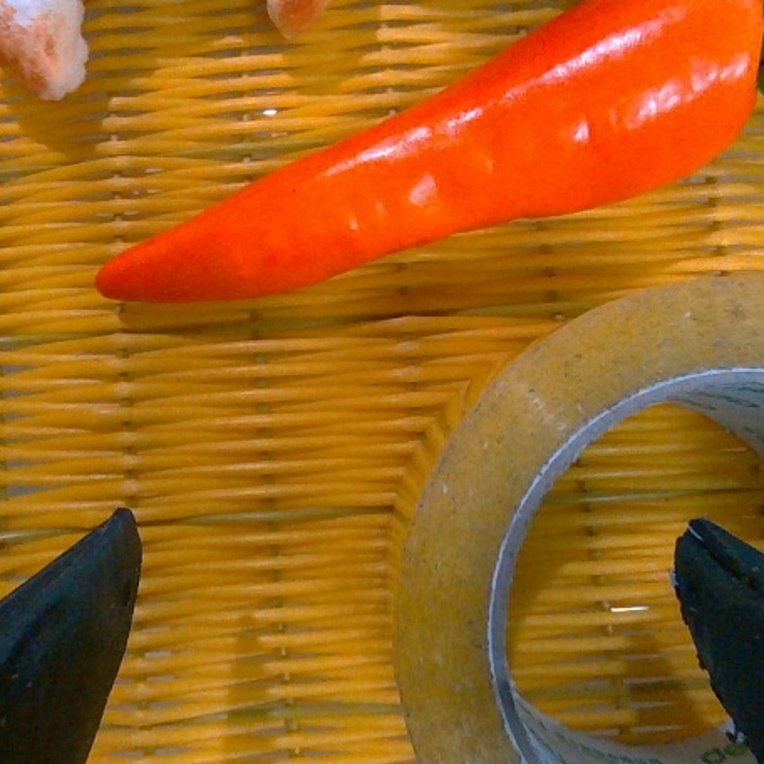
* **finger-to-tape at <463, 518> gap:** 0.010 m
